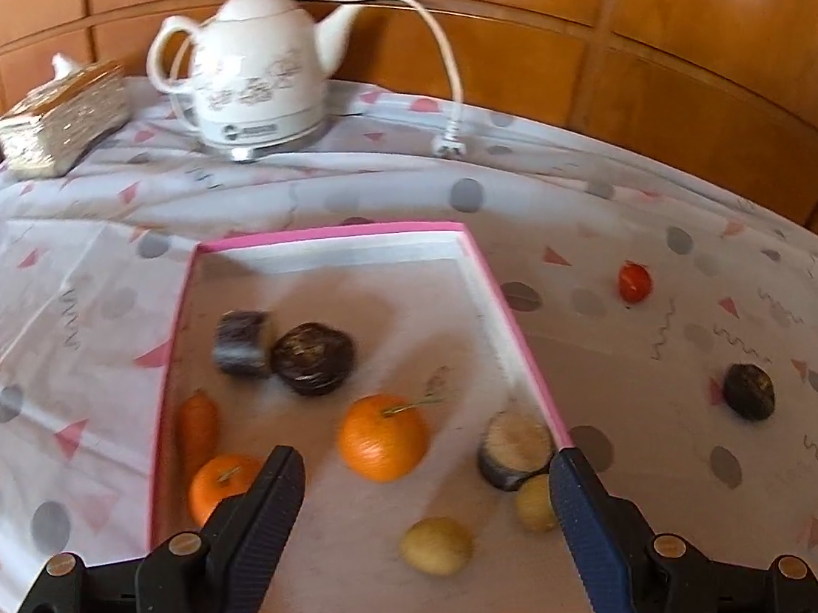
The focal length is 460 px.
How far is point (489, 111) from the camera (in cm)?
48.4
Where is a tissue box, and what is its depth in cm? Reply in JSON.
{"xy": [63, 121], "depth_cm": 37.4}
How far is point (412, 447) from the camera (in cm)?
19.6
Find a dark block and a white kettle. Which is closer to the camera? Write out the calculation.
Dark block: pixel (241, 341), depth ≈ 21.9 cm
White kettle: pixel (256, 77), depth ≈ 36.3 cm
Compare the depths: 21.9 < 36.3
Closer: dark block
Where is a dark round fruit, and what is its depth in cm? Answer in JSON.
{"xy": [313, 358], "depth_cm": 22.8}
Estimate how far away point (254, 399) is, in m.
0.233
